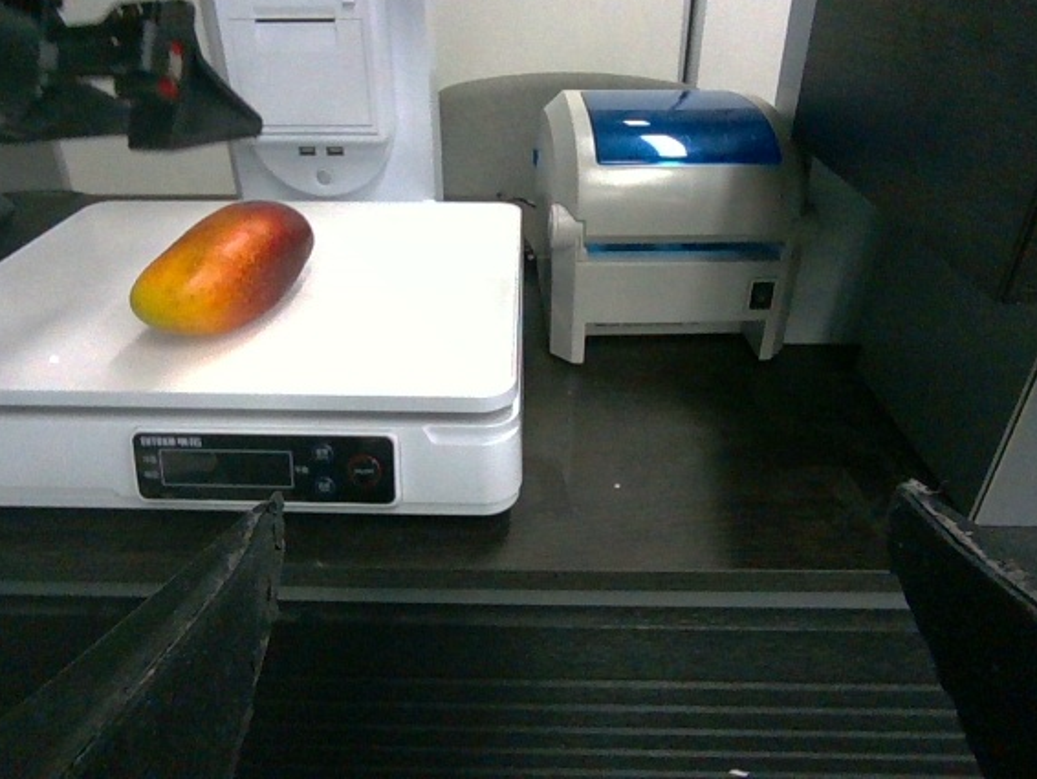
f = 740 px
1. Ignore everything else; how wide is the mango @ (224, 266)? I need it in cm. A rough figure will do.
About 6 centimeters
2. Tell me which of the dark checkout @ (697, 451) and the mango @ (224, 266) sits nearer to the lens.
The mango
3. Distance of the white-and-blue printer @ (669, 211) from the lens? I need it in cm. A rough figure will do.
About 49 centimeters
